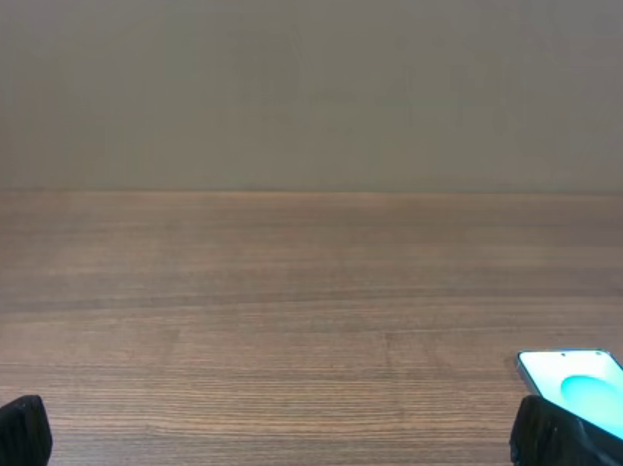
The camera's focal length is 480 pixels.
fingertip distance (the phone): 317 mm
